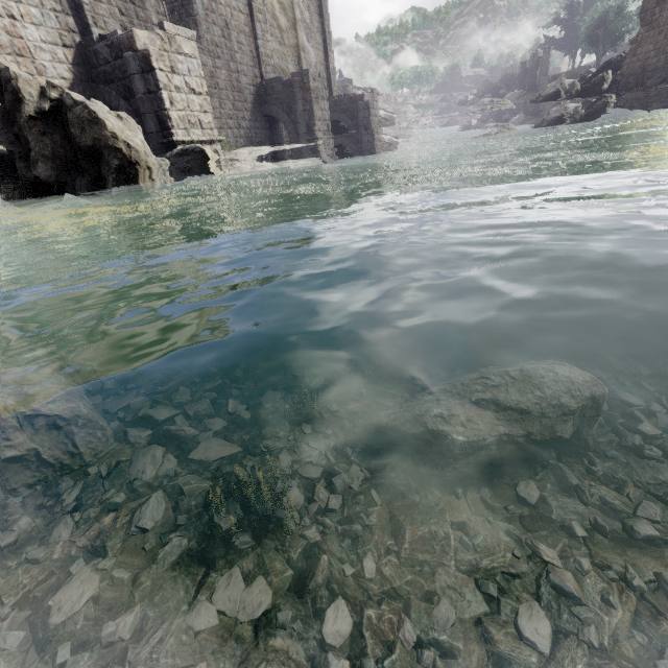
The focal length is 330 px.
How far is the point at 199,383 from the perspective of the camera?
2.49 m

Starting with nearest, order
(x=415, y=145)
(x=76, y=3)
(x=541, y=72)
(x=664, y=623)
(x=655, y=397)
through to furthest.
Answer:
1. (x=664, y=623)
2. (x=655, y=397)
3. (x=76, y=3)
4. (x=415, y=145)
5. (x=541, y=72)

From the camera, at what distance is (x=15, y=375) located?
2.09 metres

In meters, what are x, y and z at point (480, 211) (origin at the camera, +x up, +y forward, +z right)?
(2.67, 7.28, 3.20)

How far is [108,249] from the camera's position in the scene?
4578 millimetres

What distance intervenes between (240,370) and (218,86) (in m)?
18.6

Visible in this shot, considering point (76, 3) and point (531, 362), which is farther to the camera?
point (76, 3)

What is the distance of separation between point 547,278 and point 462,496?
11.4 ft

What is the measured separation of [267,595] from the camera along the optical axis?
1331 mm

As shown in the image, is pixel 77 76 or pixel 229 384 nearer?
pixel 229 384

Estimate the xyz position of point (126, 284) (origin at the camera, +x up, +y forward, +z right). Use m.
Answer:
(0.58, 3.90, -2.42)

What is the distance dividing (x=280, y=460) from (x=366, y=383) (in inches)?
34.4

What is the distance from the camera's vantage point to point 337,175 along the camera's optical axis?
965 centimetres

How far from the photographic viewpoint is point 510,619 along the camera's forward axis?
126 centimetres

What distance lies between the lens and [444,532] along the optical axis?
1.52m

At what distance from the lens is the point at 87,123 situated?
19.7 feet

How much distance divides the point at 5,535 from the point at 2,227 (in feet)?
15.8

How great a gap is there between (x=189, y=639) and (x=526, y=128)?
32963mm

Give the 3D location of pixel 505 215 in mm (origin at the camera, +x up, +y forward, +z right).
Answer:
(2423, 6832, 3512)

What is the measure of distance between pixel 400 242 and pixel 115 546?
5.04 m

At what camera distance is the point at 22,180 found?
23.9 feet

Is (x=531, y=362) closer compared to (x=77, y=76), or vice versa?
(x=531, y=362)

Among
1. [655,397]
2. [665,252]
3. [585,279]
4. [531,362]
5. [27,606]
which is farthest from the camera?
[665,252]
